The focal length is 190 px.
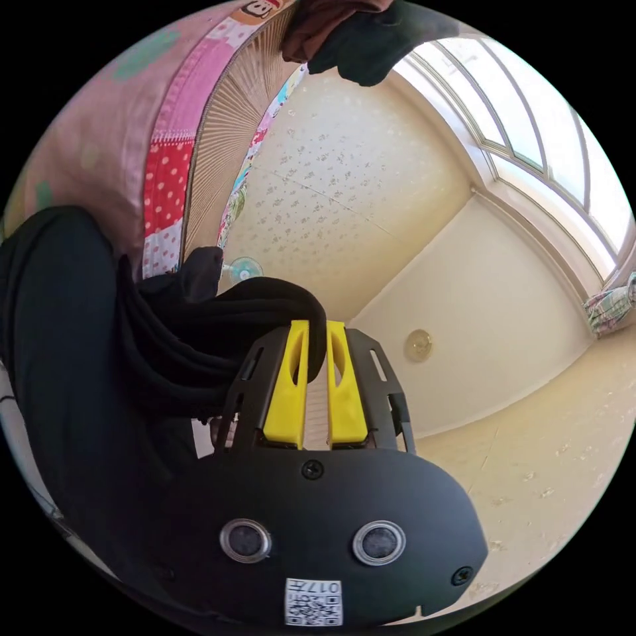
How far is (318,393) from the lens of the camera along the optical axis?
355.8cm
